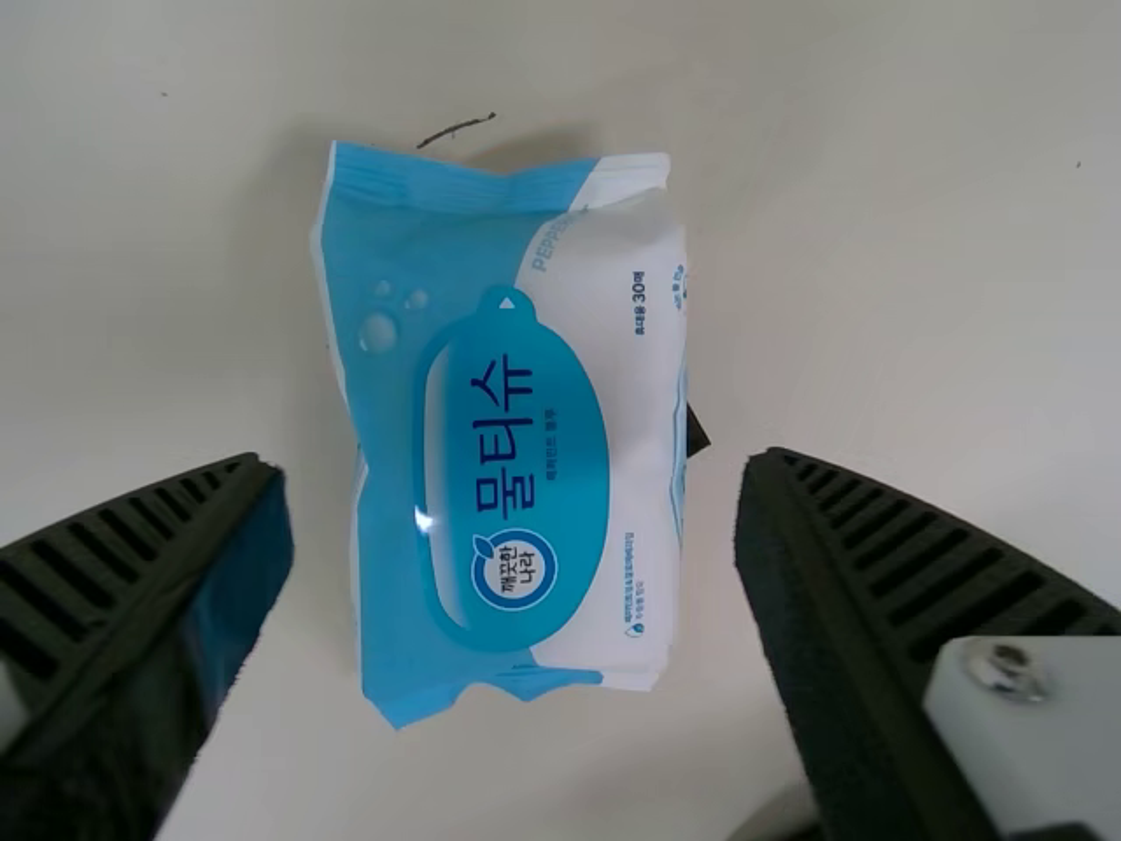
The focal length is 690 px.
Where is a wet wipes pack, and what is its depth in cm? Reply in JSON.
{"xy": [503, 310], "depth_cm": 14.5}
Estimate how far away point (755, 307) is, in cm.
20.0
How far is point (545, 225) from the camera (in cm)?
15.5
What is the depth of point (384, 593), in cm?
15.6
